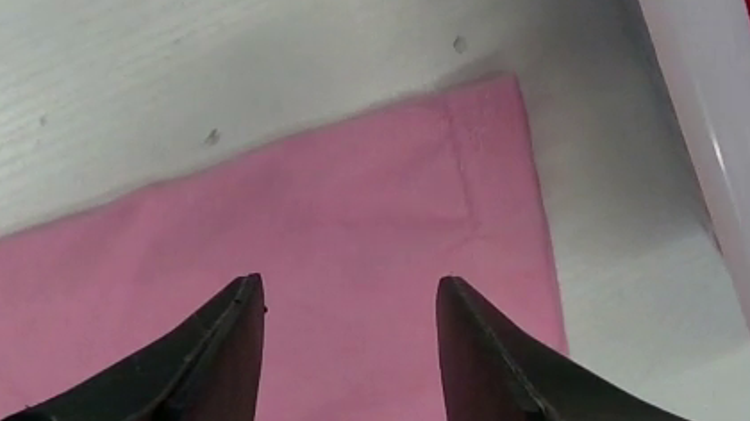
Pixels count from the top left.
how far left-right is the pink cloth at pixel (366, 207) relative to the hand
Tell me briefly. Maybe 0.2 in to the right.
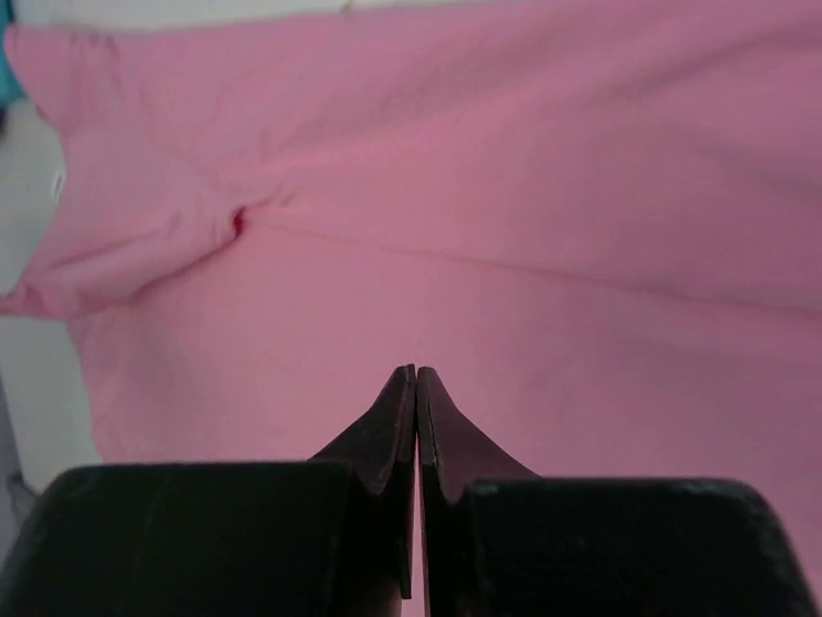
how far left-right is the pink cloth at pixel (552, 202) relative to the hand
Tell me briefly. Maybe 2.1 in to the right.
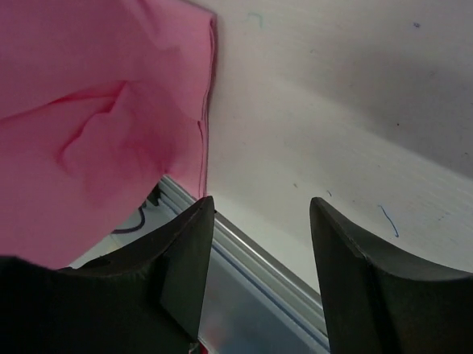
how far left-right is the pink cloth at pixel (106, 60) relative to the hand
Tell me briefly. Maybe 5.1 in to the left.
